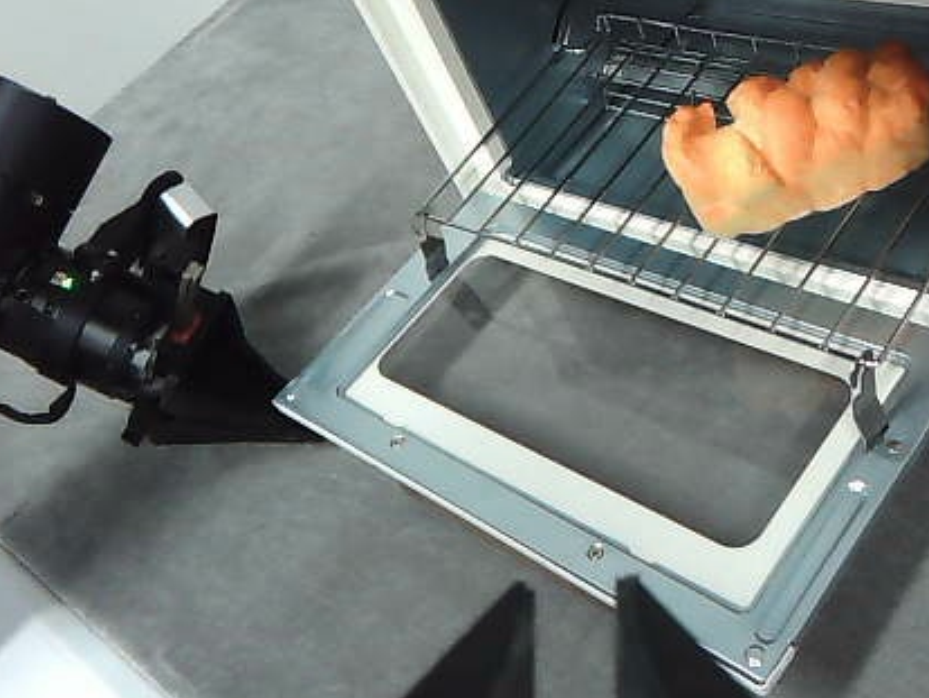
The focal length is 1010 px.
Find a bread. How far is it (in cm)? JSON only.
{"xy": [817, 138], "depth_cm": 38.4}
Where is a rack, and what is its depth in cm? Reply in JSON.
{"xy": [564, 178], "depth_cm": 54.7}
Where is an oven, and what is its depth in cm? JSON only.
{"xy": [669, 402], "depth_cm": 48.3}
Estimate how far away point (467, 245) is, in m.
0.543
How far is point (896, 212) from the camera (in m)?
0.421
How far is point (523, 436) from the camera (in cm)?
49.9
